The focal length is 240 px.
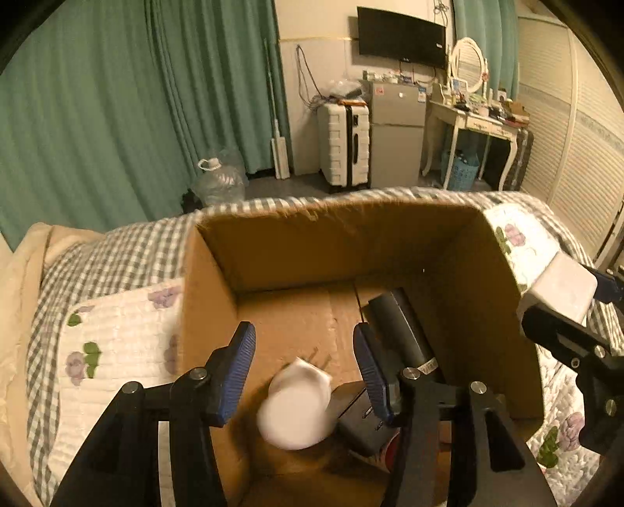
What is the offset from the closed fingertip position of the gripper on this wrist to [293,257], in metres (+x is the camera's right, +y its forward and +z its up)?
(-0.007, 0.051, 0.042)

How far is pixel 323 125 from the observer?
1367 millimetres

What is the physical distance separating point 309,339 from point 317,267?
2.47 inches

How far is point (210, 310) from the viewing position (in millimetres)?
145

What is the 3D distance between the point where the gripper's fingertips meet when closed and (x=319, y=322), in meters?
0.084

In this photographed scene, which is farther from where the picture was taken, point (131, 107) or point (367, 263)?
point (131, 107)

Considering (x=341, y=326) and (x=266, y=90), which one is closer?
(x=341, y=326)

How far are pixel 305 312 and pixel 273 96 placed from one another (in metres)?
1.834

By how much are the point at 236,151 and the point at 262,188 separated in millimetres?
370

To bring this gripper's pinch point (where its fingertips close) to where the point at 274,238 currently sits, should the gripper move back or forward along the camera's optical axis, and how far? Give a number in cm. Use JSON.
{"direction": "forward", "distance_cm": 2.8}

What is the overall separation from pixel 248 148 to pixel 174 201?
71.9 centimetres

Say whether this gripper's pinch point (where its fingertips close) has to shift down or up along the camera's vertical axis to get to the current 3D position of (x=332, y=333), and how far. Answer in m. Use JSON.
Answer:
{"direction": "down", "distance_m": 0.024}

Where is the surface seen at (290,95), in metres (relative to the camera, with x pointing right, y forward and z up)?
(-0.093, 1.437, 1.254)

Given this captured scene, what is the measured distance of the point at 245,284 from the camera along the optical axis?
0.205 m

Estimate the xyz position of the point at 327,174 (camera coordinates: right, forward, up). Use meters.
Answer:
(0.169, 1.609, 0.653)

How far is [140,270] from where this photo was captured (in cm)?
26.0

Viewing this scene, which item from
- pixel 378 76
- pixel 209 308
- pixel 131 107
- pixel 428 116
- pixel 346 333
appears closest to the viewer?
pixel 209 308

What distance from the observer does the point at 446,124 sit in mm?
1375

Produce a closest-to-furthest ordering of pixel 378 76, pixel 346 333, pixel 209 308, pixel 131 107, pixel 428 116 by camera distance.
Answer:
1. pixel 209 308
2. pixel 346 333
3. pixel 131 107
4. pixel 378 76
5. pixel 428 116

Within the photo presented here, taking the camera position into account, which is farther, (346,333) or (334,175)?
(334,175)

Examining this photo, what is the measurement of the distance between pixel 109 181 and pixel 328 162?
4.320 ft

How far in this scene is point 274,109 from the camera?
154.2cm

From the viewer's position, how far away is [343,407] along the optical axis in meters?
0.129

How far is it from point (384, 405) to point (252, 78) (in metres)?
1.973

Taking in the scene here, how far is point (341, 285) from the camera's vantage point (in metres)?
0.232

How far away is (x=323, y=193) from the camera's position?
5.501ft

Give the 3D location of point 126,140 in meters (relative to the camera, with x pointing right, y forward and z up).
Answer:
(-0.987, 0.931, 0.706)
